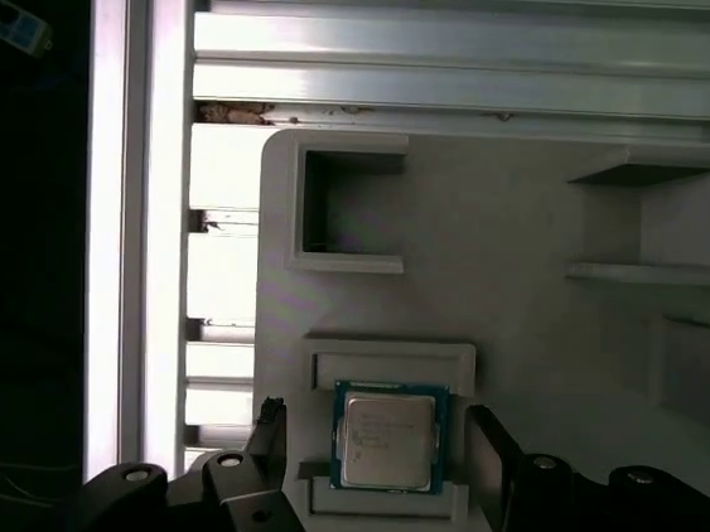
less depth (the spot at pixel (602, 488) vs the spot at pixel (609, 33)):
The spot at pixel (602, 488).
less depth (the spot at pixel (483, 417) vs the grey holder at (496, 227)):
The spot at pixel (483, 417).
the spot at pixel (565, 199) depth estimate:
6.9 in.
camera depth of the ribbed metal table at (458, 49):
7.1 in.
camera range to the spot at pixel (289, 52):
7.1 in.
camera depth of the spot at pixel (482, 109):
7.2 in.
distance camera to the spot at pixel (226, 230):
7.2 in.
the cpu at (390, 439) depth from viewpoint:
6.5 in.
